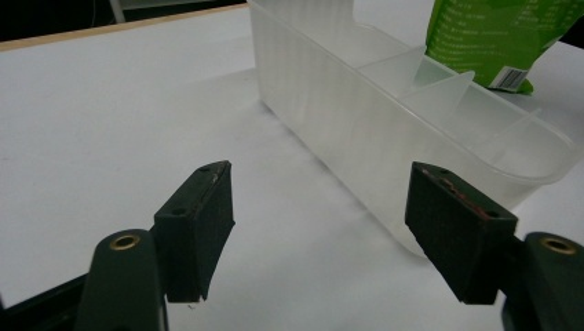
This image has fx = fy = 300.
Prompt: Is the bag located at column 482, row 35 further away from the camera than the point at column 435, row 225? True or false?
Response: true

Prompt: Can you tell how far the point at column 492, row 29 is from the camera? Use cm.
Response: Somewhere near 29.9 cm.

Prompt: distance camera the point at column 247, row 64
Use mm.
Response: I'd estimate 338 mm.

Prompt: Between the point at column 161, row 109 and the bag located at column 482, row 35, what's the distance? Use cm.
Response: That's roughly 32.5 cm.

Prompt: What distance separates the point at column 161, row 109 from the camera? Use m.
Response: Depth: 0.270 m.

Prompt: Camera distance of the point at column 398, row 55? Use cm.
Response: Approximately 24.8 cm.

